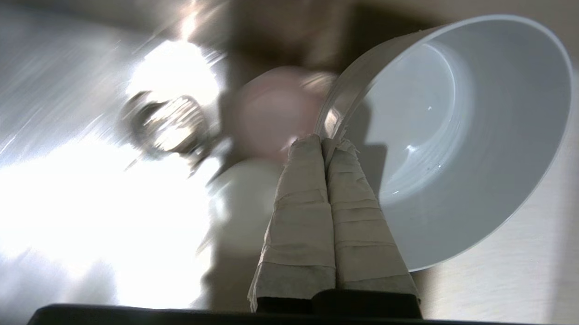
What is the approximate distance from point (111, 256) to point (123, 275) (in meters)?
0.029

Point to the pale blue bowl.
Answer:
[458, 136]

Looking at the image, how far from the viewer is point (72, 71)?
0.364 metres

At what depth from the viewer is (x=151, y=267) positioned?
15.81 inches

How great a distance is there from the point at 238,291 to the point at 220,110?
9.90 inches

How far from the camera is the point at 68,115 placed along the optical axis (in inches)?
14.46

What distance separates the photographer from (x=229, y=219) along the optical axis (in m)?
0.418

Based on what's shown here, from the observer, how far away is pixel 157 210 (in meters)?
0.400

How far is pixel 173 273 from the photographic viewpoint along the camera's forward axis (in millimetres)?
407

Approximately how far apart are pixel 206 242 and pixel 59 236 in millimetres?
179

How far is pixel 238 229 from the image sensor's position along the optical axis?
421mm

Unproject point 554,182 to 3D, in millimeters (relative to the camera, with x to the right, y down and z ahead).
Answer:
(285, 21, 316)

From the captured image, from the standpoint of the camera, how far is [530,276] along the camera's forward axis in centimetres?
31.6

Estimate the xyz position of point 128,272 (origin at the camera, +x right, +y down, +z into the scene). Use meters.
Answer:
(-0.215, 0.146, 0.395)

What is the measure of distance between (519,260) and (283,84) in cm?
34.4
